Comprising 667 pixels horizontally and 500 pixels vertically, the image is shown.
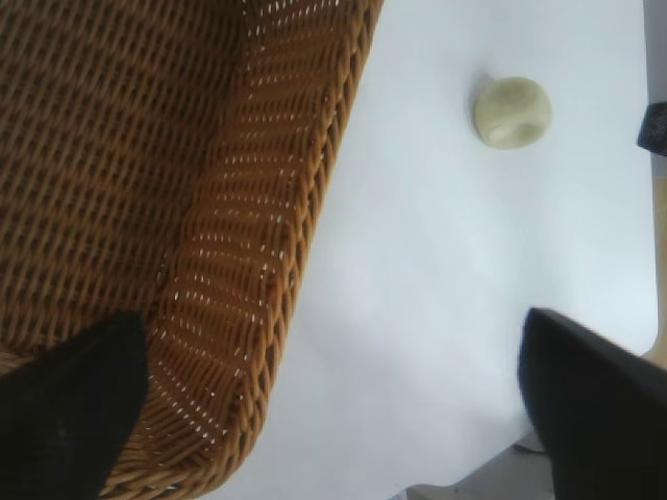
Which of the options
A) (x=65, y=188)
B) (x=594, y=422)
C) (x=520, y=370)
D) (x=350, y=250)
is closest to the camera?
(x=594, y=422)

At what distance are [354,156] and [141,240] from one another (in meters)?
0.16

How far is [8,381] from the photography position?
86 mm

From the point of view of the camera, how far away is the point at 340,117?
26.1cm

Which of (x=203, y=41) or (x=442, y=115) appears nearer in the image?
(x=203, y=41)

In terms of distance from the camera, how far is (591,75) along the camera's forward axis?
55.5 cm

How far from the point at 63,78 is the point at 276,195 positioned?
0.12 meters

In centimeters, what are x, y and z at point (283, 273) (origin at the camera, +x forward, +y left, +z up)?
(24.4, 2.6, -2.0)

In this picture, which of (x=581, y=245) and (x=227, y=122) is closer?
(x=227, y=122)

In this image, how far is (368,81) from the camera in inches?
15.14

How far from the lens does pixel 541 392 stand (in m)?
0.11

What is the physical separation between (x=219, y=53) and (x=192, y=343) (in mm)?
162

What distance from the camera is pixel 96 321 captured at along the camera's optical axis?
0.28 m

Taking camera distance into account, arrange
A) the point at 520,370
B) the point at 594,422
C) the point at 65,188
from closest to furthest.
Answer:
the point at 594,422
the point at 520,370
the point at 65,188

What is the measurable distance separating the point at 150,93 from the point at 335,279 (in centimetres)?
17.5

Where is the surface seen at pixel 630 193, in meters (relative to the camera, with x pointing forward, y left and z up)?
(0.641, -0.341, 0.043)

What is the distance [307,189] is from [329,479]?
0.26 meters

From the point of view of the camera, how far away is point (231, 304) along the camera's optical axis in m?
0.26

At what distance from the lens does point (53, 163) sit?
0.26m

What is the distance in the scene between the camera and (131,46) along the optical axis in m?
0.28

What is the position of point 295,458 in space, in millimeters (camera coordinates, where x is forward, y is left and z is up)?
(380, 33, -162)

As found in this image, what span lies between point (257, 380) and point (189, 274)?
0.08m

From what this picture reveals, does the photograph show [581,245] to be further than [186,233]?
Yes
